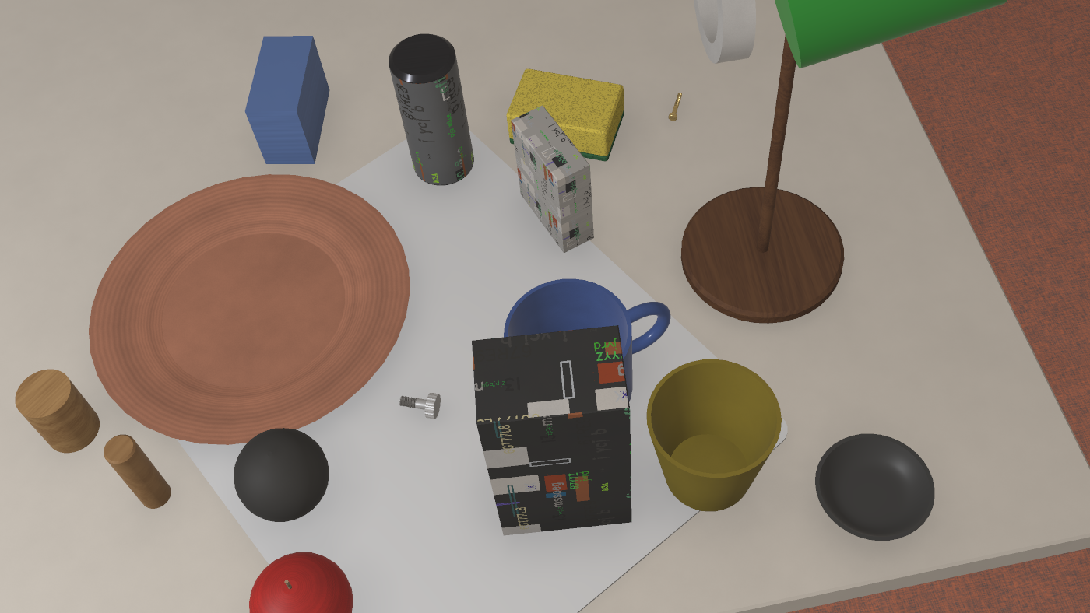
Lengthwise, the cylinder @ x=57, y=411 comes in at around 6.8 centimeters.
Edge to edge, the ball spans 6.5 centimeters.
A gripper closing on the cylinder @ x=57, y=411 needs an opening of about 4.0 centimeters.
The actual distance between the bolt @ x=423, y=404 and the ball @ x=281, y=474 is close to 12.8 centimeters.
